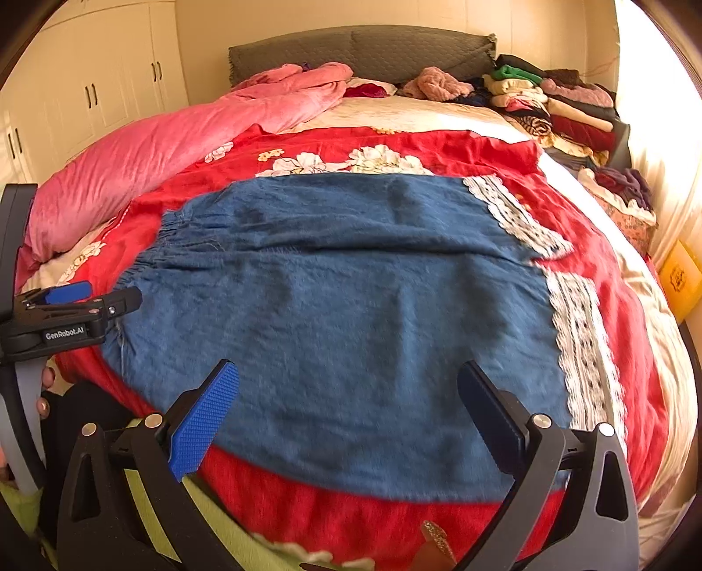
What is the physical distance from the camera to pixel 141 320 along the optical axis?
19.1cm

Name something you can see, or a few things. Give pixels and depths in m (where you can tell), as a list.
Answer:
- red floral blanket [439,149]: 0.462 m
- blue denim lace-hemmed pants [351,299]
- bedspread [483,149]: 0.438 m

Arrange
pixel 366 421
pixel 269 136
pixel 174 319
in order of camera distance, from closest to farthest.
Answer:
1. pixel 366 421
2. pixel 174 319
3. pixel 269 136

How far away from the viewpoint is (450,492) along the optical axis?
0.386ft

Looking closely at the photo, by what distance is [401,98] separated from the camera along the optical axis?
1.341 metres

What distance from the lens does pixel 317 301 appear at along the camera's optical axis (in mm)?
213

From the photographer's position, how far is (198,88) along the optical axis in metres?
1.903

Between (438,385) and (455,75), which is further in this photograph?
(455,75)

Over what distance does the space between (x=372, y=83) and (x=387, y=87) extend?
110mm

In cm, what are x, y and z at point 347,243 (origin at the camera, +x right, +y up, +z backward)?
(-0.1, 4.1, -24.7)

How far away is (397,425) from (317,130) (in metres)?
0.628

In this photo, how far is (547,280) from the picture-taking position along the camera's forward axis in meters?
0.206

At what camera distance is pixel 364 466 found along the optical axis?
13.0 cm

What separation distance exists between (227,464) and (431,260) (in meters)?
0.236

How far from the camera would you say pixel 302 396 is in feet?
0.547

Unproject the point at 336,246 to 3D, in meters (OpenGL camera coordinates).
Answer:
(-0.011, 0.039, -0.249)

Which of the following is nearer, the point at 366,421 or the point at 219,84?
the point at 366,421

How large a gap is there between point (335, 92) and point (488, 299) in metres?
1.452
